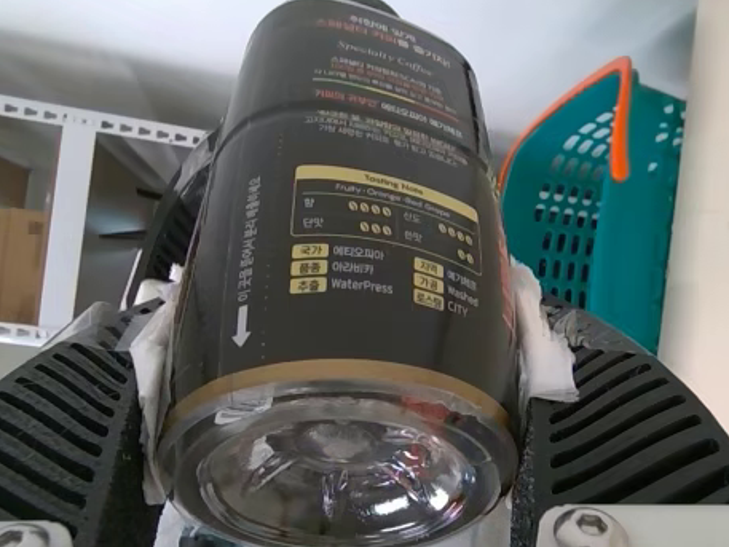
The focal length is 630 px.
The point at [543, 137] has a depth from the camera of 0.746 m.
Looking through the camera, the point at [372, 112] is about 0.111 m away.
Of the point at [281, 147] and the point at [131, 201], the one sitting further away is the point at [131, 201].
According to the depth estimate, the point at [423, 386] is 0.083 m from the camera.
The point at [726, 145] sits 0.474 m from the camera.
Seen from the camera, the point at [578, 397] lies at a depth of 0.088 m.
